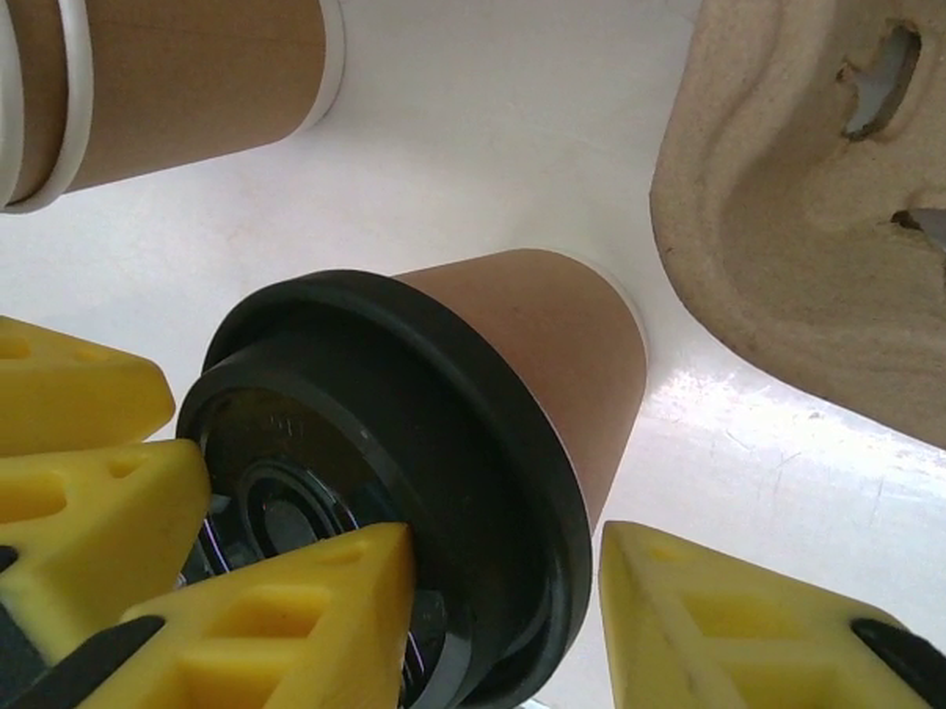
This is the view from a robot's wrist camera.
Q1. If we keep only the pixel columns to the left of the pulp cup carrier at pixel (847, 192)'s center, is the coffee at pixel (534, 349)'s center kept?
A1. Yes.

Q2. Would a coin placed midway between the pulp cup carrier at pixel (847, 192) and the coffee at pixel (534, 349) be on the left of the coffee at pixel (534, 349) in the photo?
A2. No.

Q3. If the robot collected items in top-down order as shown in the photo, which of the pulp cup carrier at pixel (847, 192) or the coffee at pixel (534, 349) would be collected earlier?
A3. The pulp cup carrier.

